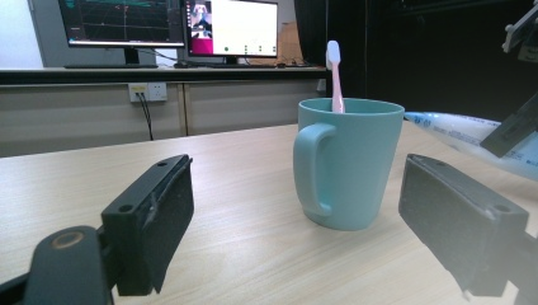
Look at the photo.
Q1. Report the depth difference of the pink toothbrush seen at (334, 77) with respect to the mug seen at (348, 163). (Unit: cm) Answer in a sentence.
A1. The pink toothbrush seen at (334, 77) sits 6.8 centimeters further back.

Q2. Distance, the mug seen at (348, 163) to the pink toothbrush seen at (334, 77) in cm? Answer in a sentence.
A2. It comes to 10.8 centimeters.

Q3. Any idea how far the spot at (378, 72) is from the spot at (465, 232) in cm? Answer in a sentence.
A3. It comes to 154.8 centimeters.

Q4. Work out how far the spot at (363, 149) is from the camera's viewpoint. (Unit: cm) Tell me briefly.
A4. Maybe 20.0 centimeters.

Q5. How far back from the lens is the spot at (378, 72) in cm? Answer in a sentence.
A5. It's about 145.4 centimeters away.

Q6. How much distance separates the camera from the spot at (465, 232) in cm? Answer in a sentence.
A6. I'd estimate 6.9 centimeters.

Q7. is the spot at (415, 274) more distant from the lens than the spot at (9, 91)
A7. No

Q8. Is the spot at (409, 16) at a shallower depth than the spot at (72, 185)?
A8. No

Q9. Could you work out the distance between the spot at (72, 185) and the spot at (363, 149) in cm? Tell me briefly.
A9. Around 31.7 centimeters, point to point.

